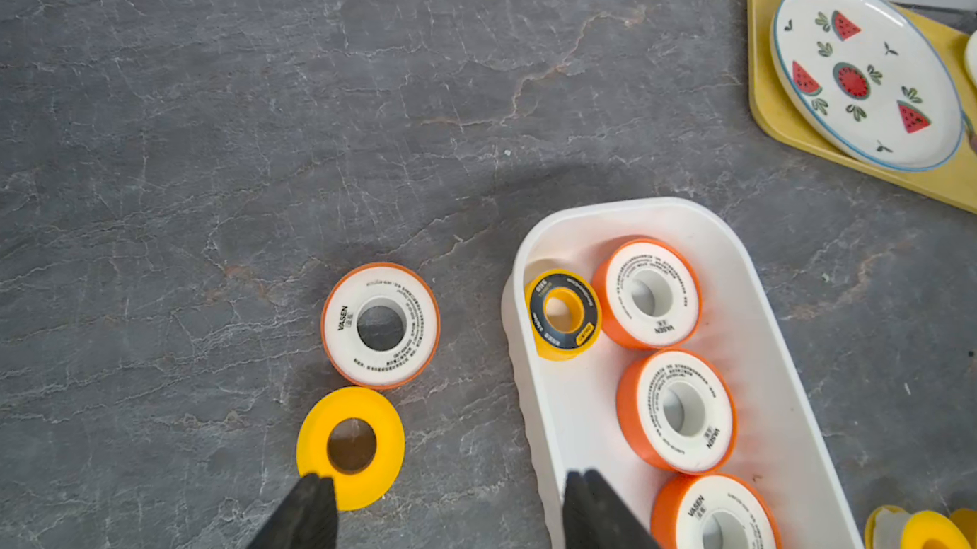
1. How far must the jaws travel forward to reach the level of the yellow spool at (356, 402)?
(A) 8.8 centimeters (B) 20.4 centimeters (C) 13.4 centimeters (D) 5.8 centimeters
C
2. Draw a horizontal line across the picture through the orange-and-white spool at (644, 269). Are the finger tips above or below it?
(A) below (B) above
A
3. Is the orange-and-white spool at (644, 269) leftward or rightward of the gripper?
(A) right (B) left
A
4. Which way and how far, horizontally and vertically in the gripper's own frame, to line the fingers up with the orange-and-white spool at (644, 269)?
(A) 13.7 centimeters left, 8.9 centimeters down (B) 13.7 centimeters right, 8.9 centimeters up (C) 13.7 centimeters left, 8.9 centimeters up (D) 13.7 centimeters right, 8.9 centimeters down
D
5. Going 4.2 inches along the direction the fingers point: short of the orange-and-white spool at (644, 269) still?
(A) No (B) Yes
B
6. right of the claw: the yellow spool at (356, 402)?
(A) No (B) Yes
A
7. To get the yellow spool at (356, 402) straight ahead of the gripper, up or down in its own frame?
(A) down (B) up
A
